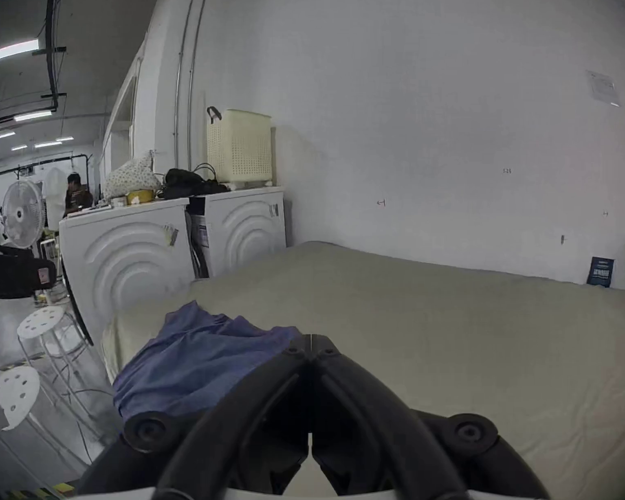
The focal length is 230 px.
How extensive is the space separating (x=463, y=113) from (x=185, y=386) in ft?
4.567

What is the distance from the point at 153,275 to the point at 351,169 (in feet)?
3.703

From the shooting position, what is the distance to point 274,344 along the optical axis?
0.509 metres

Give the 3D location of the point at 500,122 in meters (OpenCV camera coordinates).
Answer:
(0.859, -0.567, 0.713)

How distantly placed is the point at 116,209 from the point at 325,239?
1.151m

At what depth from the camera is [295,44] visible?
1.192 m

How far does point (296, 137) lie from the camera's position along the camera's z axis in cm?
140.0

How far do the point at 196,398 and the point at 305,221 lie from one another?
4.210 feet

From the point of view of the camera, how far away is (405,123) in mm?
992

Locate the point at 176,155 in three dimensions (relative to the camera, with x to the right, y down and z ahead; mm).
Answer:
(-1090, -739, 1535)

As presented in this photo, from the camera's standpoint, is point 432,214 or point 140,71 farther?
point 140,71

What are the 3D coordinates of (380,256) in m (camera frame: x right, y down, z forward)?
(0.341, 0.036, 1.134)

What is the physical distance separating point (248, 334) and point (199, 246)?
27.23 inches

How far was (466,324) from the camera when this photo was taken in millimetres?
528

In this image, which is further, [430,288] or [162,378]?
[430,288]

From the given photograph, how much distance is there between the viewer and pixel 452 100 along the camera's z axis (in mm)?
815

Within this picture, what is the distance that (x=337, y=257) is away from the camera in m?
1.118

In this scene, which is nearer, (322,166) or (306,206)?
(322,166)

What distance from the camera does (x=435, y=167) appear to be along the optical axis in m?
0.968

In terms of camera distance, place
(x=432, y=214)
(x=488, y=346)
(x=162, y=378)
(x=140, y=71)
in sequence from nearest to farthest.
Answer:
(x=162, y=378) < (x=488, y=346) < (x=432, y=214) < (x=140, y=71)

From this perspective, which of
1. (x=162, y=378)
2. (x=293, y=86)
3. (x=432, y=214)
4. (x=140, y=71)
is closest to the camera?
(x=162, y=378)

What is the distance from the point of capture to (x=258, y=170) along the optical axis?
1.404 m

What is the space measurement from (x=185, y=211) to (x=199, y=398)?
0.805m
